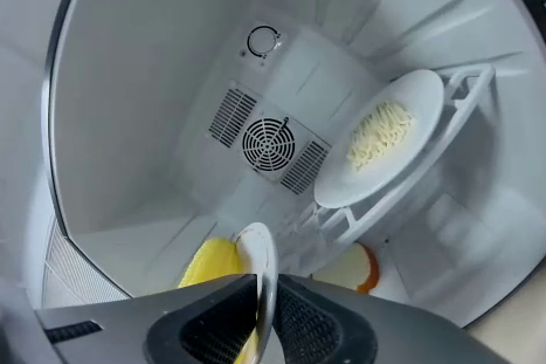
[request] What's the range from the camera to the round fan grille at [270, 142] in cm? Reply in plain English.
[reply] The camera is 24.8cm from the round fan grille at [270, 142].
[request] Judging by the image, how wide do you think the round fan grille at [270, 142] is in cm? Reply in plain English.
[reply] Best guess: 7.8cm.
